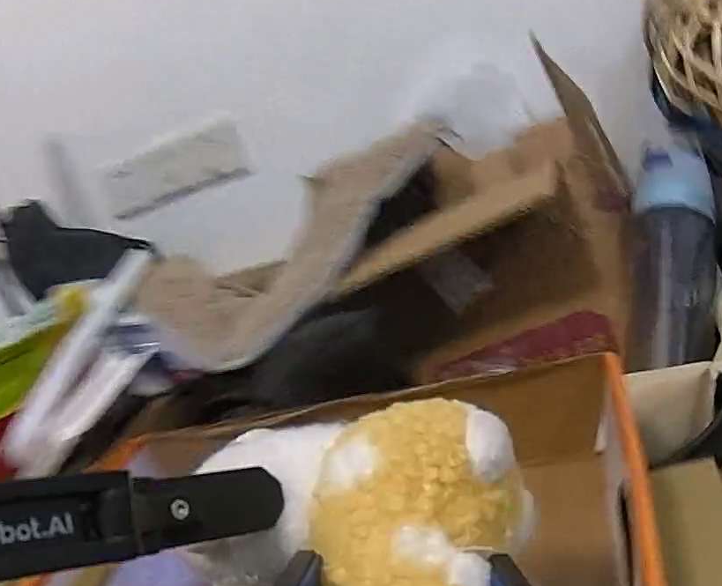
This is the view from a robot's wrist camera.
the spot at pixel [122, 257] ↔ the yellow plush near [410, 554] distance - 794 millimeters
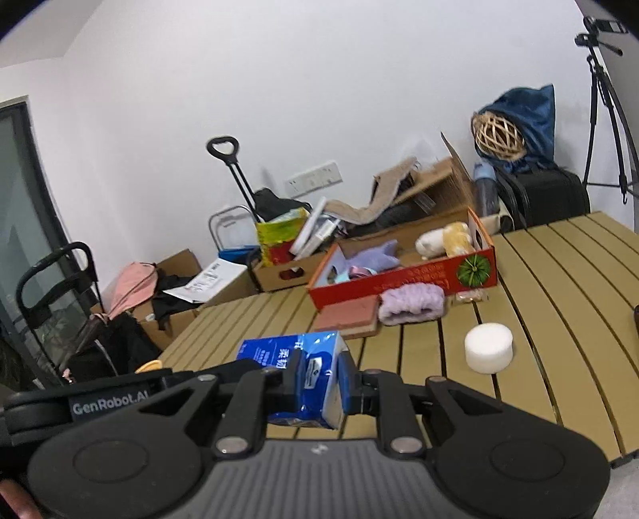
the spot at pixel [317, 355] ↔ the white round foam puck near [489, 347] distance - 238 millimeters
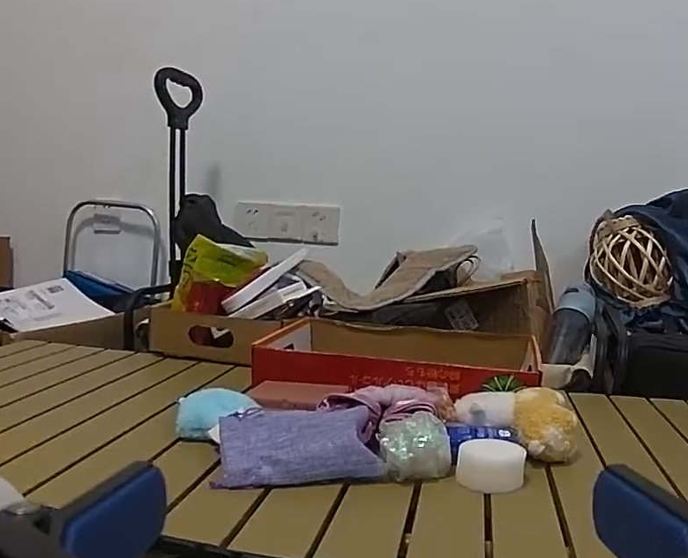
the purple cloth pouch near [292, 446] ↔ the spot at pixel [372, 435] distance - 106 millimeters
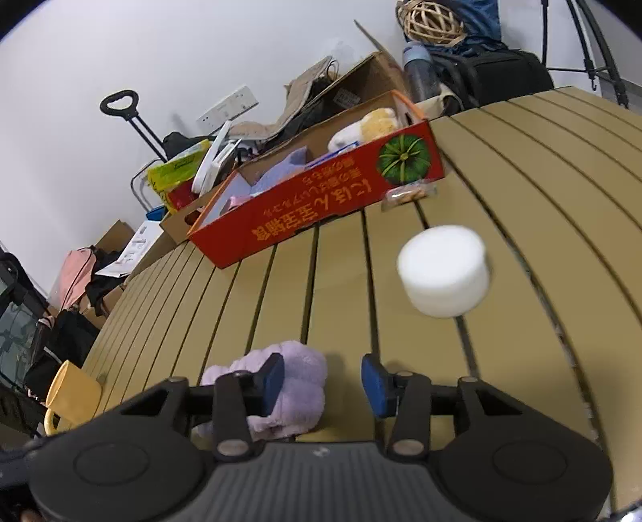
the white foam cylinder near [443, 271] ↔ the spot at pixel [212, 75] distance - 1137 millimeters
